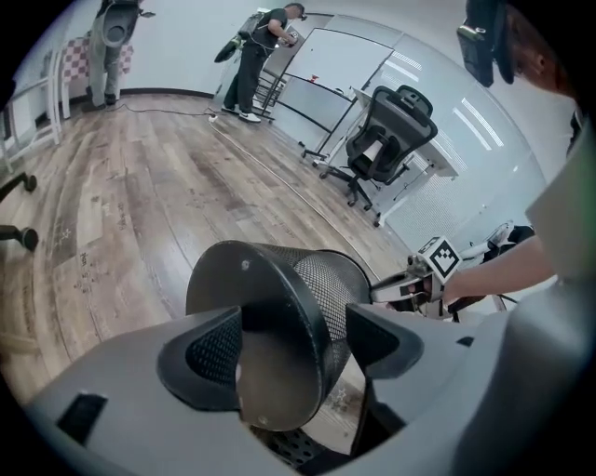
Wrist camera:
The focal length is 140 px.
[INFO] more distant: the spot at pixel [337, 145] or the office chair @ [386, 138]: The spot at pixel [337, 145].
[INFO] more distant: the spot at pixel [378, 198] or the spot at pixel [351, 127]: The spot at pixel [378, 198].
[INFO] more distant: the spot at pixel [268, 134] or the spot at pixel [317, 178]: The spot at pixel [268, 134].
[INFO] more distant: the spot at pixel [206, 184] or the spot at pixel [339, 172]: The spot at pixel [339, 172].
